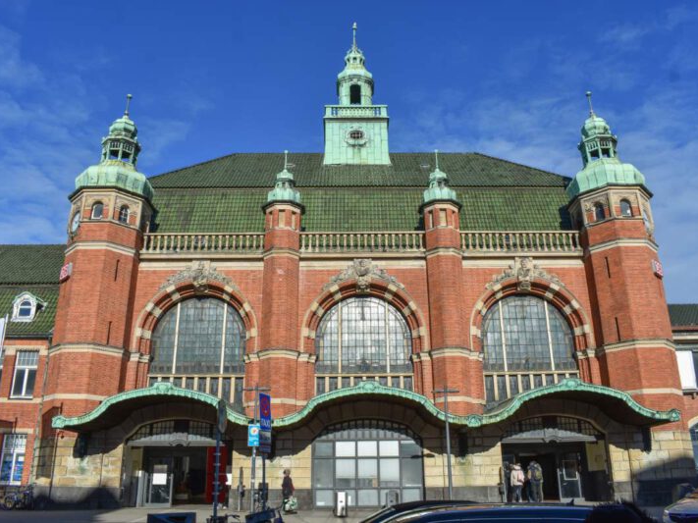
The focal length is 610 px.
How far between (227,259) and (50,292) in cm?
1045

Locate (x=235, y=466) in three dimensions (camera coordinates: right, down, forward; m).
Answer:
(-4.51, 8.13, 24.28)

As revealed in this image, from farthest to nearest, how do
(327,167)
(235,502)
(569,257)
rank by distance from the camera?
(327,167), (569,257), (235,502)

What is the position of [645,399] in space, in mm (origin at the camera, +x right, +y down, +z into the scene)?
(11782, 5499, 24138)

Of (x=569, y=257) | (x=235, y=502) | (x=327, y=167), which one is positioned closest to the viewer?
(x=235, y=502)

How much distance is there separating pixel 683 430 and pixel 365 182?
19423 millimetres

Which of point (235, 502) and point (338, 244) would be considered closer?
point (235, 502)

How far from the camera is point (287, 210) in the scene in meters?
28.0

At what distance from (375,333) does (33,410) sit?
1606cm

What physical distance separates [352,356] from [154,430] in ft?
28.9

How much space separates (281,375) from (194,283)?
5.94m

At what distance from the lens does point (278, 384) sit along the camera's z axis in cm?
2504

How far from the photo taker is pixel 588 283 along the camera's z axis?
90.3 ft

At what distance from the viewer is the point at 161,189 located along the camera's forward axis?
32.4 meters

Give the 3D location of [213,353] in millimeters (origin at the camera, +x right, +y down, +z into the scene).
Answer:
(-5962, 4062, 27006)

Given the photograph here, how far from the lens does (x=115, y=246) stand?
2694 centimetres

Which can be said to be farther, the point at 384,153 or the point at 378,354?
the point at 384,153

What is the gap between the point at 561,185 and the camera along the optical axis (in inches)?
1274

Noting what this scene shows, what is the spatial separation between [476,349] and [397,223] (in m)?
7.49

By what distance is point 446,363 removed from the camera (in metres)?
25.2

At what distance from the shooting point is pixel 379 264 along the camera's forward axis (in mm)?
27702

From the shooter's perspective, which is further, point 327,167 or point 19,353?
point 327,167

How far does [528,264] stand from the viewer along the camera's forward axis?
27.5 m
